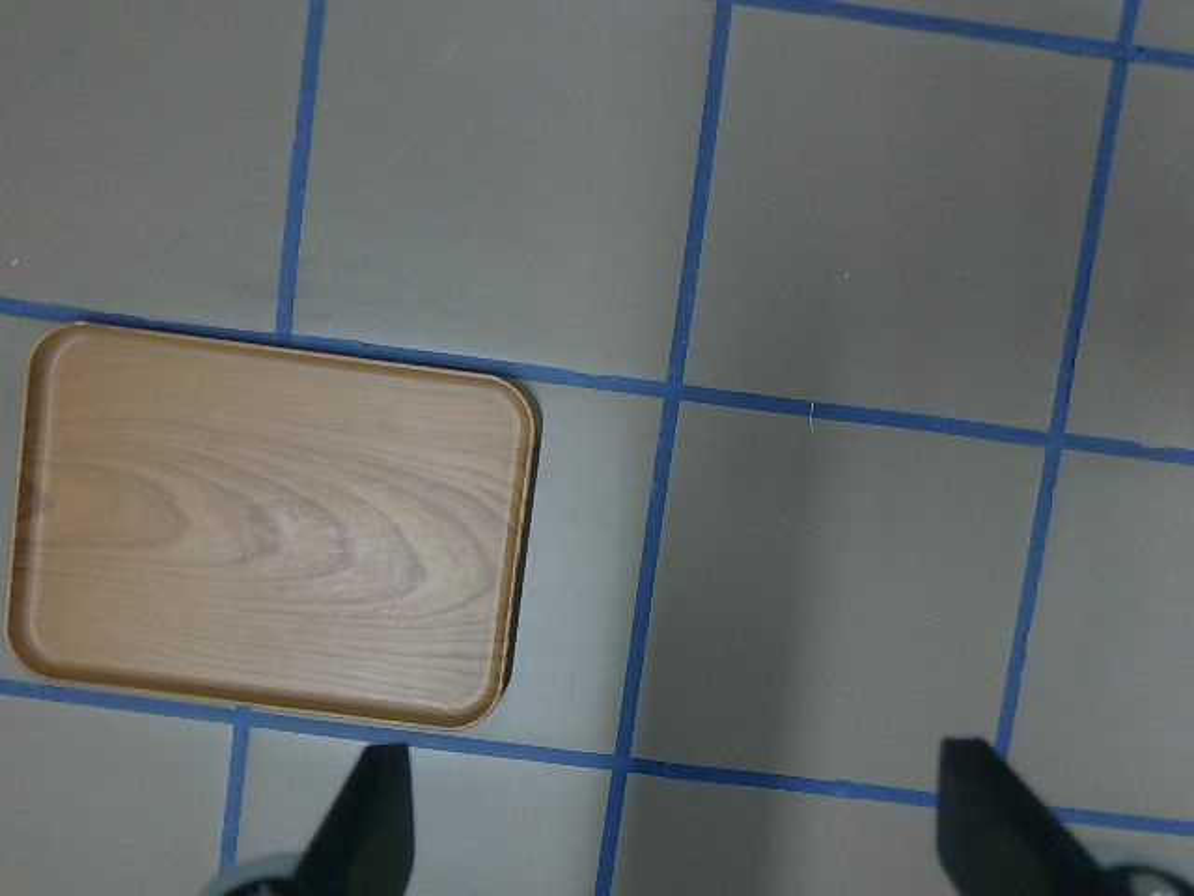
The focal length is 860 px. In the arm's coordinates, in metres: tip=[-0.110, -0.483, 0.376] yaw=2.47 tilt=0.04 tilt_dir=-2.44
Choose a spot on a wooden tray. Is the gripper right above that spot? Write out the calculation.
Wooden tray: at (262, 523)
Spot straight below the gripper: (617, 504)
Gap right in the image ≈ -0.221 m
Gap up in the image ≈ -0.010 m
Image right, in the arm's axes = (cos(yaw), sin(yaw)) = (cos(2.47), sin(2.47)) = (-0.783, 0.622)
Image up, in the arm's axes = (-sin(yaw), cos(yaw)) = (-0.622, -0.783)
Move = gap right × image right + gap up × image up = -0.221 × (-0.783, 0.622) + (-0.010) × (-0.622, -0.783) = (0.179, -0.130) m
Goal = tip + move = (-0.110, -0.483) + (0.179, -0.130) = (0.069, -0.613) m
Length of the move = √(0.179² + (-0.130)²) = 0.221 m
Lined up (within 0.02 m)? 0.221 ≥ 0.02, so no
